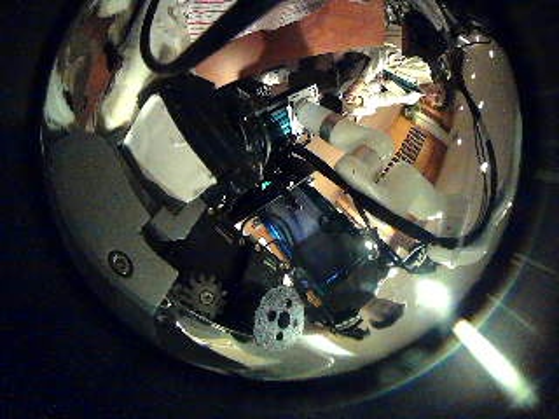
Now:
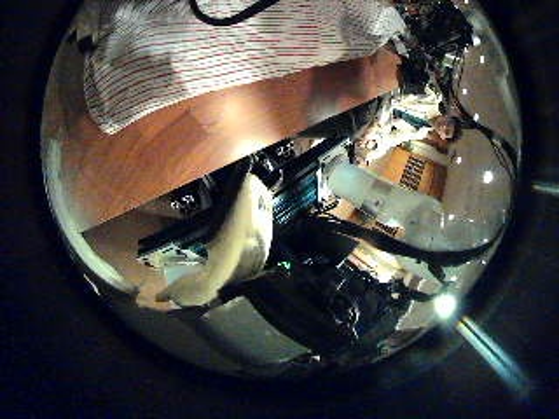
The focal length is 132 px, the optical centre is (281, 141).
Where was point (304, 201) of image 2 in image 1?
[279, 131]
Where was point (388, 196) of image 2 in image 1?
[336, 124]
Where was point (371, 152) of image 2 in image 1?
[358, 109]
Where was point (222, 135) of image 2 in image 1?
[214, 72]
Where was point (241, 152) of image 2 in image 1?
[224, 81]
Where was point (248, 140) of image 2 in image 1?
[227, 75]
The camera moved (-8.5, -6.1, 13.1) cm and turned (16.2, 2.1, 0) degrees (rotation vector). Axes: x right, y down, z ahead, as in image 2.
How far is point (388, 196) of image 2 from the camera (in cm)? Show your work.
In image 1: (336, 124)
Lens distortion: too large to triangulate
Depth ≈ 21.1 cm
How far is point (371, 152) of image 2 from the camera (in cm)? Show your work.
In image 1: (358, 109)
Lens distortion: too large to triangulate
Depth ≈ 79.2 cm
